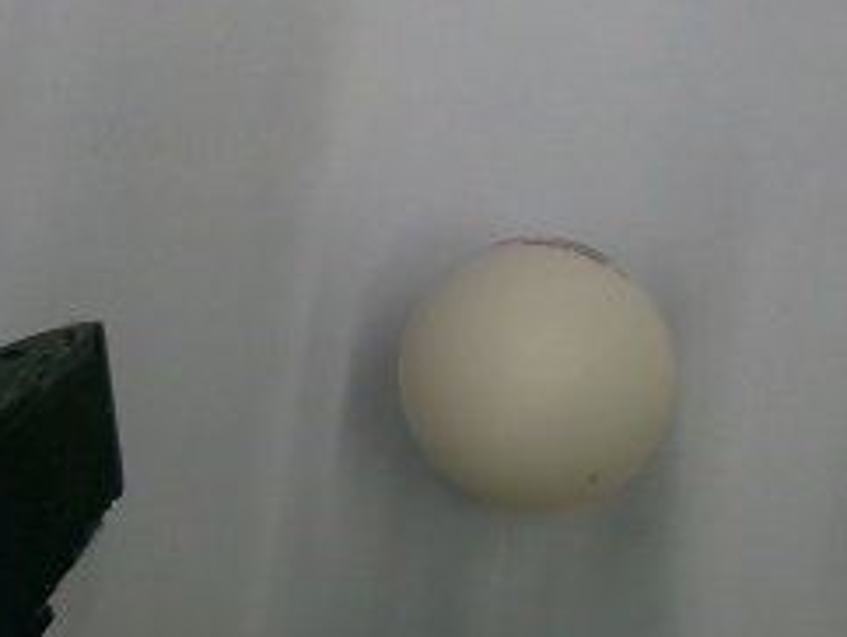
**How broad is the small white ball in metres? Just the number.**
0.037

